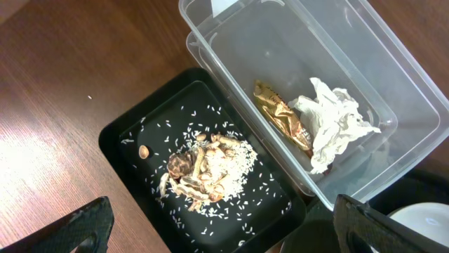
Say the depth of the shallow black tray located at [191, 92]. A rough figure will do.
Answer:
around 14 inches
Say the depth of the white tissue located at [334, 123]. A rough figure will do.
Answer:
around 12 inches
Say the depth of the foil wrapper located at [273, 107]. A rough figure will do.
Answer:
around 13 inches
Is the breadth of the foil wrapper located at [273, 107] smaller than 2 inches?
Answer:
yes
What is the longest measurement of the foil wrapper located at [273, 107]? A rough figure will do.
Answer:
around 5 inches
